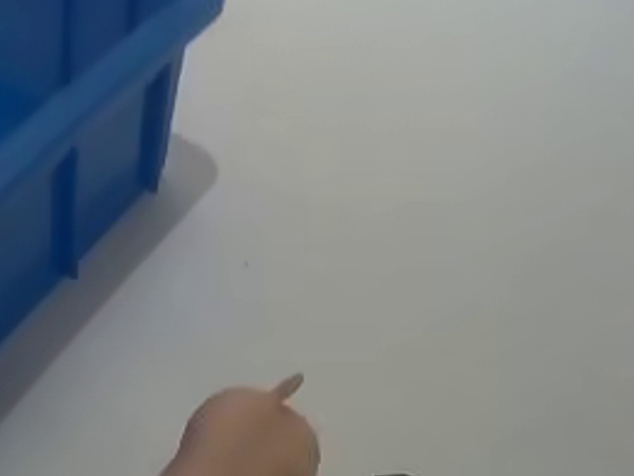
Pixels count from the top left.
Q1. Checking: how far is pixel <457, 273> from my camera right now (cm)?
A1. 31.5 cm

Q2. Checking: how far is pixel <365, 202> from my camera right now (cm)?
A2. 32.9 cm

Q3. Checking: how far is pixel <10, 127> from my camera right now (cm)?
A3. 31.2 cm

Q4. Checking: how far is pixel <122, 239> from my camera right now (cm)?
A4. 29.3 cm

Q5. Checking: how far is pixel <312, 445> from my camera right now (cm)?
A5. 20.5 cm

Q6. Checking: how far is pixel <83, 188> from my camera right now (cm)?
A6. 25.6 cm

